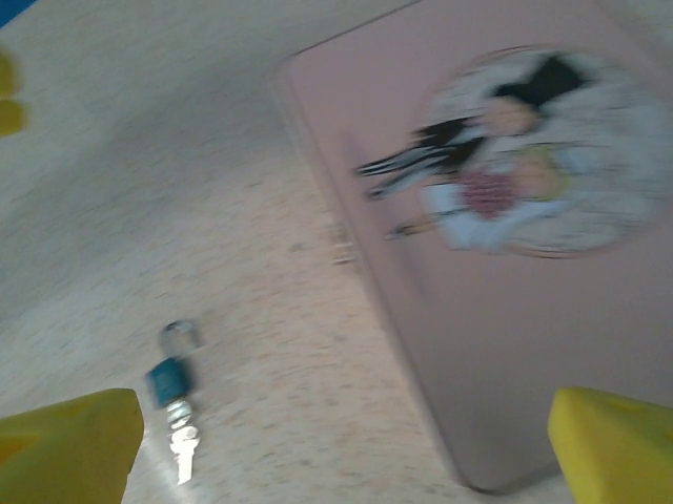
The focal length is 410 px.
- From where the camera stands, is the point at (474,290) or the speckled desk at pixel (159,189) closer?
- The point at (474,290)
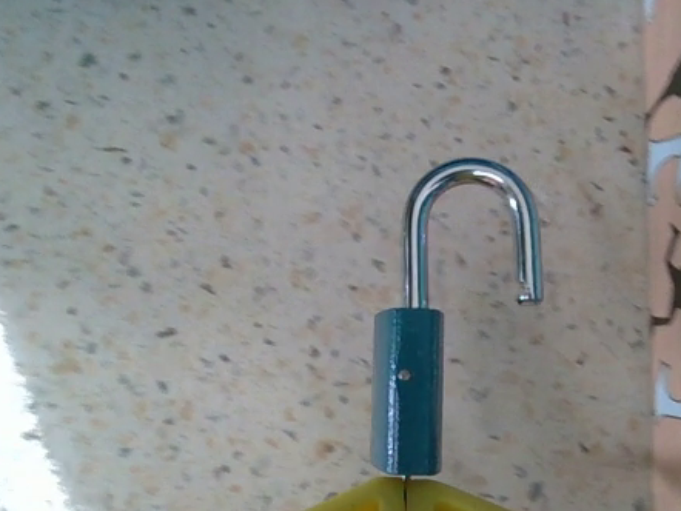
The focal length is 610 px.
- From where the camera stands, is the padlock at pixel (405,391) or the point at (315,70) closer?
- The padlock at pixel (405,391)
